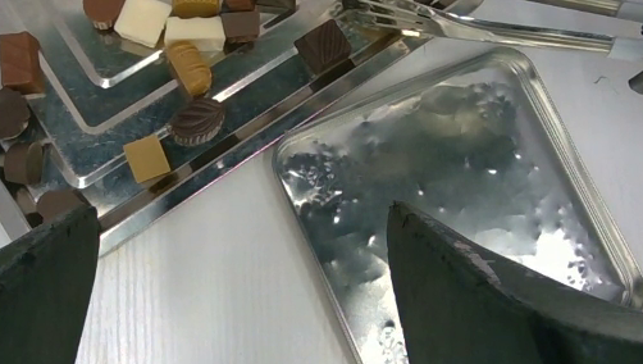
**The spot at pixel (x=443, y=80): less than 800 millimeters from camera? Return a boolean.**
True

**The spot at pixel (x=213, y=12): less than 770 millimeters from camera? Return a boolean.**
True

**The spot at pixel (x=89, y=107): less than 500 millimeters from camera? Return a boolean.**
True

